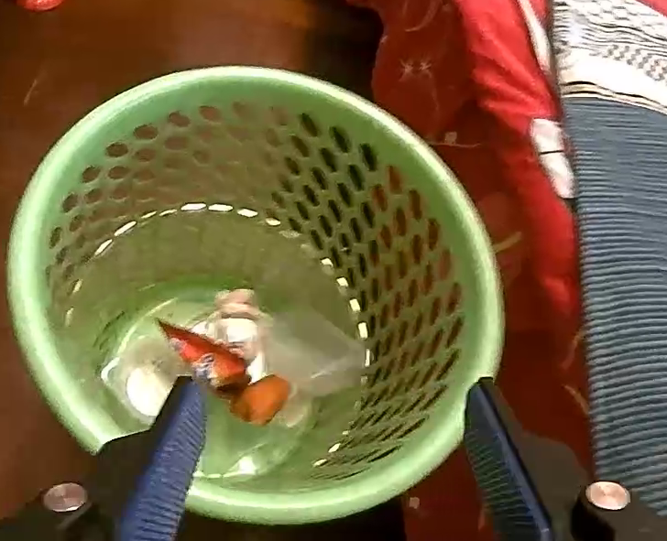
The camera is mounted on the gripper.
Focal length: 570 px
### Between the surface at <378, 69> and the red wrapper at <200, 348>, which is further from where the shot was taken?
The surface at <378, 69>.

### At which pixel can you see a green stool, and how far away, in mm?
Not in view.

### How far is the green perforated basket at <259, 80> from where the picture was taken?
344 mm.

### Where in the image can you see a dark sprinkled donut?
Dark sprinkled donut not visible.

